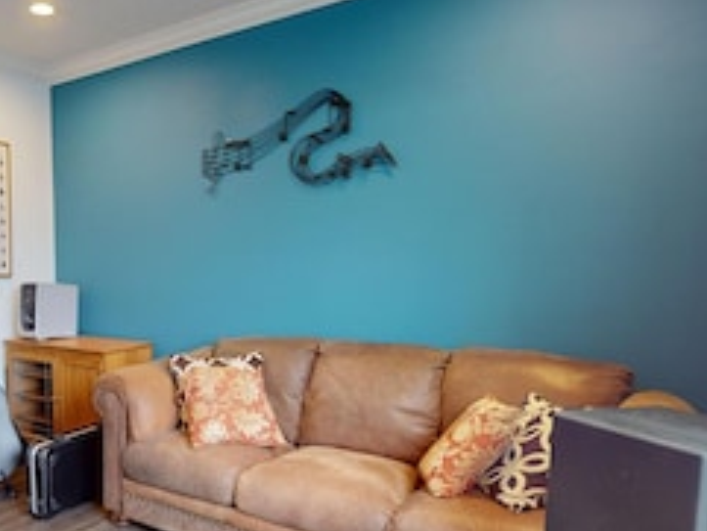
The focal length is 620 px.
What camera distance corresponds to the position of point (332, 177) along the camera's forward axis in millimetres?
3161

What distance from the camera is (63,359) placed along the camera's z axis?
3236 mm

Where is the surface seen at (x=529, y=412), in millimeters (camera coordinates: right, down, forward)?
(531, 519, 2373)

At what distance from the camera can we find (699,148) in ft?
8.96

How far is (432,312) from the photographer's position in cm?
302

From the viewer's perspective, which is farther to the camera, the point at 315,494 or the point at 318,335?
the point at 318,335

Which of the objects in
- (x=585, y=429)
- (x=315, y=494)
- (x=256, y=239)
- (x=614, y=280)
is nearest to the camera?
(x=585, y=429)

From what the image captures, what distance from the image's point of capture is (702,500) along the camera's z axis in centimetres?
136

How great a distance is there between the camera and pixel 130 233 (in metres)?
3.63

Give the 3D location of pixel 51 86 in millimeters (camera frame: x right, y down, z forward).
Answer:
(-2020, -1211, 3852)

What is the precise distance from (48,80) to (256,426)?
2.74 metres

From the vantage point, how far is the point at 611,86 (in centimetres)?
283

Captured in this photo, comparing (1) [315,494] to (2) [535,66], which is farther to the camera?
(2) [535,66]

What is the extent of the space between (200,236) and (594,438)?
2392 mm

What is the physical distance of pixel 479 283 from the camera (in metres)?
2.96

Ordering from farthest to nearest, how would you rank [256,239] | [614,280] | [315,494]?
1. [256,239]
2. [614,280]
3. [315,494]

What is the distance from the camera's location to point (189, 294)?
3.47 metres

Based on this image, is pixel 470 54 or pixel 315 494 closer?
pixel 315 494

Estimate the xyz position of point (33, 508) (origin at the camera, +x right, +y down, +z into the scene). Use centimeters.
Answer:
(-148, 114, 249)

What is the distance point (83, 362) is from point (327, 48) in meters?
2.04

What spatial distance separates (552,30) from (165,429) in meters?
2.26

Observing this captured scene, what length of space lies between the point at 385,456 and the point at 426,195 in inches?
45.5

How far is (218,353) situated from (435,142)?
1407mm
